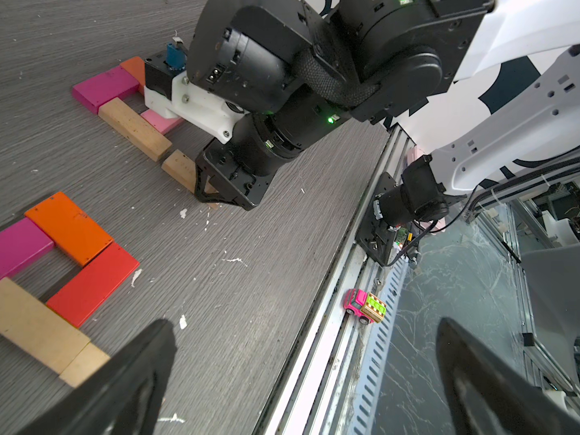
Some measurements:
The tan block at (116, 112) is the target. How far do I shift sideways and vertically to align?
left 0.200 m and up 0.017 m
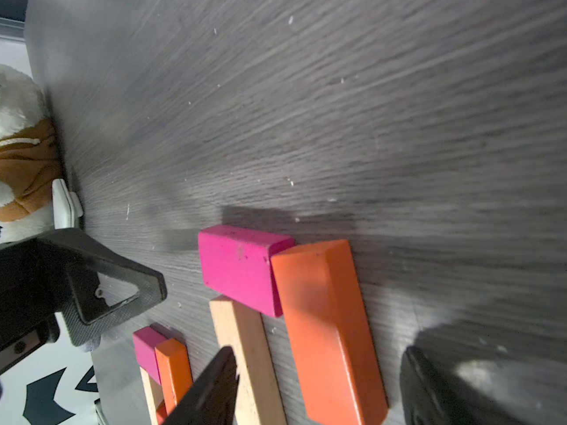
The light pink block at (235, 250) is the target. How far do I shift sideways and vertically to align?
left 0.040 m and up 0.008 m
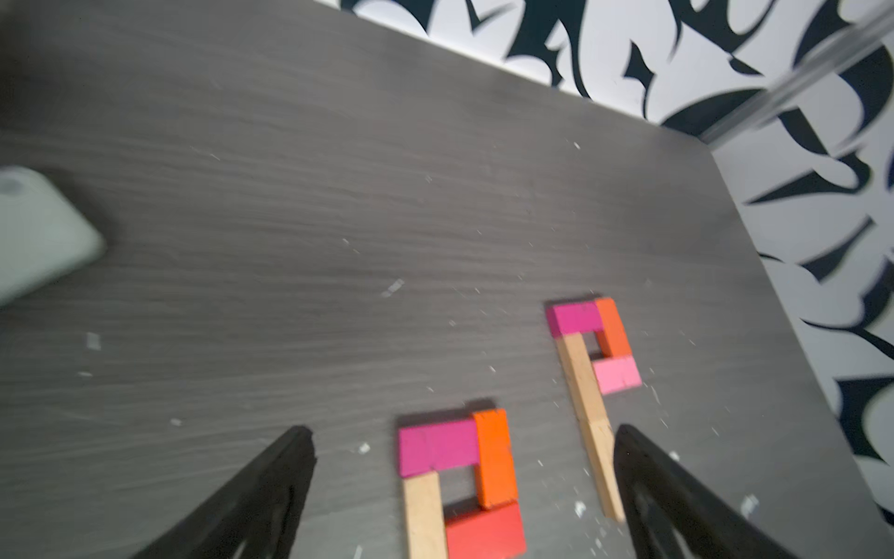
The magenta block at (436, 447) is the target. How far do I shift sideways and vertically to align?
left 0.014 m and down 0.124 m
